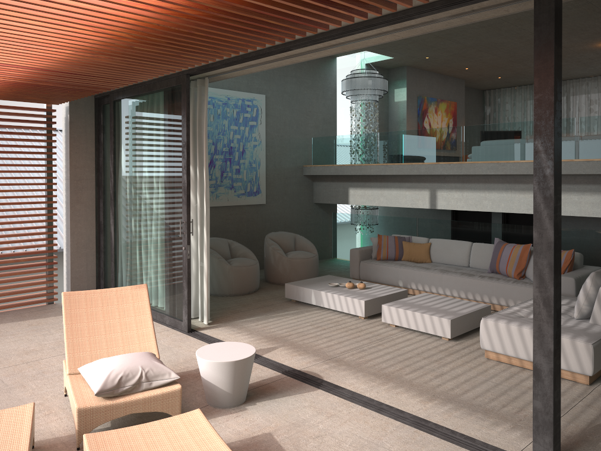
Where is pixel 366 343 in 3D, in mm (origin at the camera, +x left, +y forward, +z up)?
(-698, 5625, -1236)

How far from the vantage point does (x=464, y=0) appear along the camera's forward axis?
130 inches

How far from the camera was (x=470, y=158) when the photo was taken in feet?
26.6

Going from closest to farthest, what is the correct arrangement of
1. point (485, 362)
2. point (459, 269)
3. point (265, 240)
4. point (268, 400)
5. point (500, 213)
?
point (268, 400) → point (485, 362) → point (459, 269) → point (265, 240) → point (500, 213)

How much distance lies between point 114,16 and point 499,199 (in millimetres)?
6369

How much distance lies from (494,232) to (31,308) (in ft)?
23.0

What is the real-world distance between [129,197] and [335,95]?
18.5ft

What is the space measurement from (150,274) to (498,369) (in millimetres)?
4121

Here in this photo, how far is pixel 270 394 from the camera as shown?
442cm

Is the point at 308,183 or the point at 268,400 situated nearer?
the point at 268,400

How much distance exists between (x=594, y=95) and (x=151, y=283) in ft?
40.3

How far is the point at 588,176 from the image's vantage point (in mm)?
7006

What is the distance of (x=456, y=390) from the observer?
174 inches

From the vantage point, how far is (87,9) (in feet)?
9.89

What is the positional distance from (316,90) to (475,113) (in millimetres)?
6673

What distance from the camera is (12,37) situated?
3.64 meters

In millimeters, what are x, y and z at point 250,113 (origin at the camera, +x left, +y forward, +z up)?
(915, 9488, 2050)

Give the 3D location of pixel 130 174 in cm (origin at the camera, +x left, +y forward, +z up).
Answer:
(225, 689, 67)

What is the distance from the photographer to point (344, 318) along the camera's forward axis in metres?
6.57

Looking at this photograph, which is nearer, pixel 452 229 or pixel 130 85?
pixel 130 85

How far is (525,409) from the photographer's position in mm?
4078

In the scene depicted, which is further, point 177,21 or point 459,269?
point 459,269

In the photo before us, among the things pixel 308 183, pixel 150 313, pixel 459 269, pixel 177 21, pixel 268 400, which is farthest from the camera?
pixel 308 183
